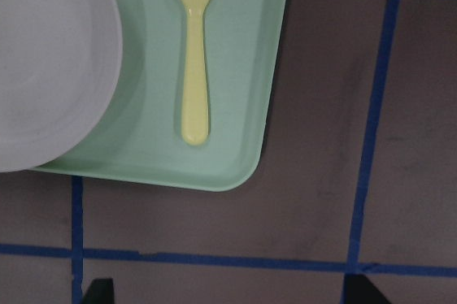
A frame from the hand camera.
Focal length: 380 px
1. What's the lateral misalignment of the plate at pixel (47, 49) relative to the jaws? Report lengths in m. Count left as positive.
+0.131
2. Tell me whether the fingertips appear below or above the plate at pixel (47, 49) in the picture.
below
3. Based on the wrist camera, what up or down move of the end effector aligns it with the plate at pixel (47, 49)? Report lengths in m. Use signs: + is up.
+0.121
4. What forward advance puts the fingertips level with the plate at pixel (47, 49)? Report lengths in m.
0.145
